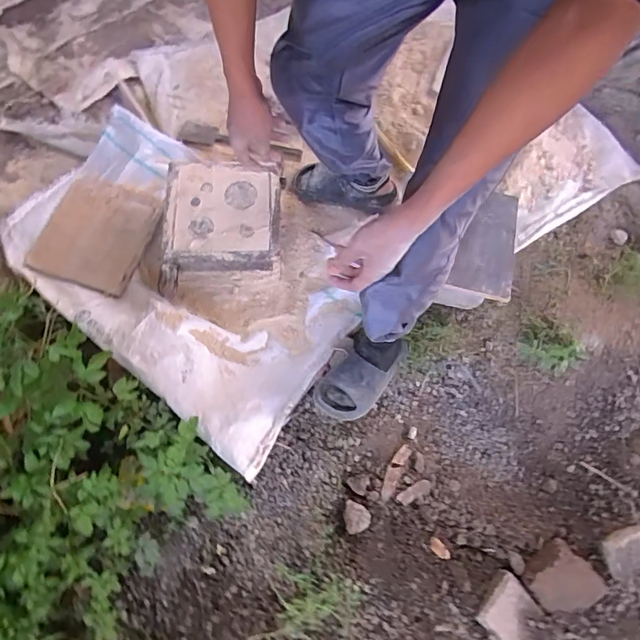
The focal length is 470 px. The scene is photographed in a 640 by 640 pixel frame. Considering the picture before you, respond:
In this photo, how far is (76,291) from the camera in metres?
1.032

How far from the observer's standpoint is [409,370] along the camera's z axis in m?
1.032

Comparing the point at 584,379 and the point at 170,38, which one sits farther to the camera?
the point at 170,38

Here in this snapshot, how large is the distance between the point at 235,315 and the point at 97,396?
1.124ft

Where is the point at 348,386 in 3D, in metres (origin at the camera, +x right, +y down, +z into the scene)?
(0.055, 0.129, 0.925)

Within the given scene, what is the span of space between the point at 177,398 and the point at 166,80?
927mm

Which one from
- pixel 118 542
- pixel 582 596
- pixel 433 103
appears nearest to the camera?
pixel 118 542

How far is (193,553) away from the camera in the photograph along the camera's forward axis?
0.879m

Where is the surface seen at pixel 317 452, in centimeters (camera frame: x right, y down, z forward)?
(-0.4, 27.0, 97.1)

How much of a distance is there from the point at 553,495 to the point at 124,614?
0.840m

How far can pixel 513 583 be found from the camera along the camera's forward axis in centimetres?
88.0

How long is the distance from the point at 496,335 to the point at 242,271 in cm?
58.9

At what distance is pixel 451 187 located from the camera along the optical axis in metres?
0.468

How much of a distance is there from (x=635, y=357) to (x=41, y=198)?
55.70 inches

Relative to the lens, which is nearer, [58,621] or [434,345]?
[58,621]

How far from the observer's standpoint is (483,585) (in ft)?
2.901

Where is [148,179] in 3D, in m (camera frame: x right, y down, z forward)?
(-0.424, -0.345, 1.169)

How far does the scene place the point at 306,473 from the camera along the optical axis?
94.7cm

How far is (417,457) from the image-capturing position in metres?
0.981

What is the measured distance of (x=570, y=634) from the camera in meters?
0.856

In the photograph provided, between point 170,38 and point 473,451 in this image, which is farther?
point 170,38

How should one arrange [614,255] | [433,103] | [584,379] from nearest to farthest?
[584,379] < [614,255] < [433,103]

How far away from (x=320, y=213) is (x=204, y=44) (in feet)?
2.212
